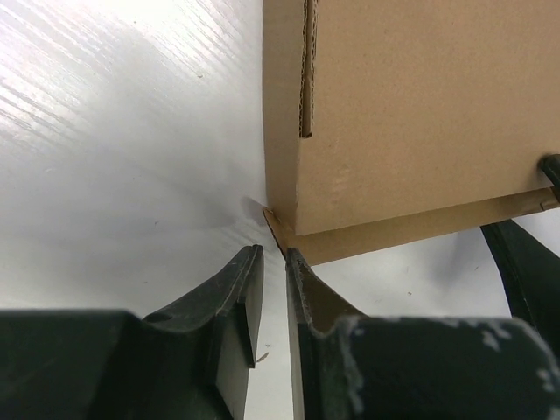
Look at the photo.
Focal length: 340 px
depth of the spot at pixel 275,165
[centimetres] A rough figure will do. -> About 14 centimetres
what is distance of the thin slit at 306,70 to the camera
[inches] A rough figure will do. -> About 4 inches
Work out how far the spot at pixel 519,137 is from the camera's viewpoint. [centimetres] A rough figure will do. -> About 17 centimetres
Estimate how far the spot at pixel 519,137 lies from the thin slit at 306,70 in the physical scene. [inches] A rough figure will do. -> About 5 inches
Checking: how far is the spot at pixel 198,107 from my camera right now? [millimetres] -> About 137 millimetres
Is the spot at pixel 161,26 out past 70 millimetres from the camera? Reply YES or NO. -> YES
